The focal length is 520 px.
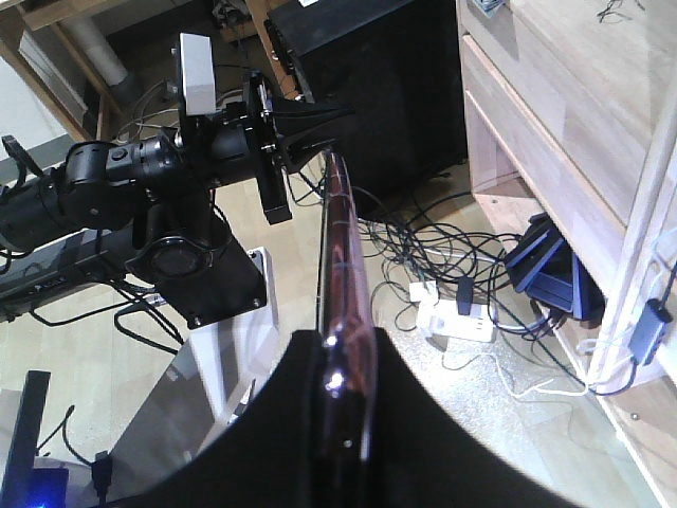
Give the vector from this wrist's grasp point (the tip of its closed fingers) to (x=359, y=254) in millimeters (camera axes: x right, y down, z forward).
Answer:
(5, -26, 4)

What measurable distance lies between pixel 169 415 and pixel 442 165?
1204 millimetres

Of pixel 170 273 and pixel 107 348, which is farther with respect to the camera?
pixel 107 348

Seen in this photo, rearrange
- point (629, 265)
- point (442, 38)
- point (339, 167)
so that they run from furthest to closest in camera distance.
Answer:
point (442, 38), point (629, 265), point (339, 167)

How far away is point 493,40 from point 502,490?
940mm

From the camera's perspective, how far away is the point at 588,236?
0.80 m

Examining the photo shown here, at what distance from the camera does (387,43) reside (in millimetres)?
1228

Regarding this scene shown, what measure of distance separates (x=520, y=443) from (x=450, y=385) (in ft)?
0.63

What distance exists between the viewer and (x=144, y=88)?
2411mm

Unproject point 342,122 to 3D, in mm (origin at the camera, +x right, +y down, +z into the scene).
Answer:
(5, -99, 444)

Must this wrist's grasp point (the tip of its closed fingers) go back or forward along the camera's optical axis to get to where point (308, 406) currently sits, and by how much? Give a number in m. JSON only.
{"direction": "back", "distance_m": 0.038}

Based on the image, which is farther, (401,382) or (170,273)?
(170,273)

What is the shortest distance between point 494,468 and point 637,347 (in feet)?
2.45

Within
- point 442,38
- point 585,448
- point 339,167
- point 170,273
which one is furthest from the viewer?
point 442,38

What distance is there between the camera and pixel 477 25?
3.074 ft

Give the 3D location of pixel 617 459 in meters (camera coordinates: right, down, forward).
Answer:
(0.566, 0.447, 1.066)

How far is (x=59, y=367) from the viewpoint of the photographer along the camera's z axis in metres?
1.54

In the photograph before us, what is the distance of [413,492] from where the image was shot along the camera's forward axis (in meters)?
0.06

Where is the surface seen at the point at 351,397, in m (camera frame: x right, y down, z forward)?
(0.003, 0.027, 0.089)

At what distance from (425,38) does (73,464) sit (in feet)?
3.66

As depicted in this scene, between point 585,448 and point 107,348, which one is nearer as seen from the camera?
point 585,448

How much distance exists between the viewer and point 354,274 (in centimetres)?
11.3

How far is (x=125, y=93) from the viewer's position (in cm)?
234.5

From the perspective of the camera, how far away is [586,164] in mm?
721

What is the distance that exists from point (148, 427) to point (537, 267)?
0.86 metres

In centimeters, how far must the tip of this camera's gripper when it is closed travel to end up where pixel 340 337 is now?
2.4

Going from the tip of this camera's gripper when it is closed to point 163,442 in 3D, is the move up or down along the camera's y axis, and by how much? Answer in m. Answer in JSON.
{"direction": "down", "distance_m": 0.191}
